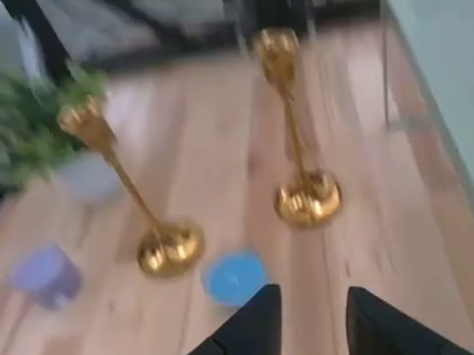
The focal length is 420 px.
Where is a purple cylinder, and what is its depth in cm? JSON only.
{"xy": [46, 276], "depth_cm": 37.6}
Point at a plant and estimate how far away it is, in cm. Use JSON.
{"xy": [26, 146], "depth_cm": 36.8}
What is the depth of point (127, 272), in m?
0.404
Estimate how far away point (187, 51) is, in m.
0.671
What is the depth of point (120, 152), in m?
0.544
